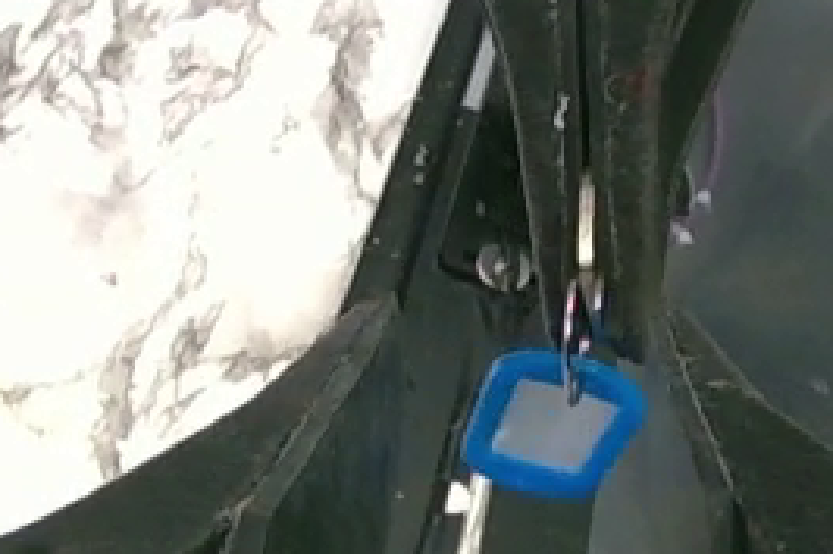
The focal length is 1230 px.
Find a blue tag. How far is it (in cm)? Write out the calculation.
Position in the image: (549, 446)
Opposite edges: (476, 398), (622, 447)
Apparent size = sqrt((622 - 476)^2 + (447 - 398)^2) = 154 px
Physical size ≈ 2.1 cm
Distance from the camera = focal length * physical size / apparent size = 1230 * 2.1 / 154 = 16.8 cm
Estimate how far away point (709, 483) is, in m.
0.09
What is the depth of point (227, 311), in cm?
59.9
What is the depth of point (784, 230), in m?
0.76
